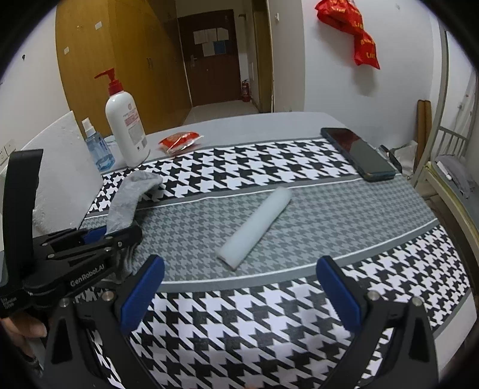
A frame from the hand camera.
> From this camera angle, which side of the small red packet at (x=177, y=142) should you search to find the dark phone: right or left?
right
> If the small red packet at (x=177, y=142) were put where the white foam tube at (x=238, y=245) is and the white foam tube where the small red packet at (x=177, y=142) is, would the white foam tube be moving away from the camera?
yes
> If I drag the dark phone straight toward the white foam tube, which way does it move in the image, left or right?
left
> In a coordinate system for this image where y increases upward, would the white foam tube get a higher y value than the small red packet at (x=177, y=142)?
no
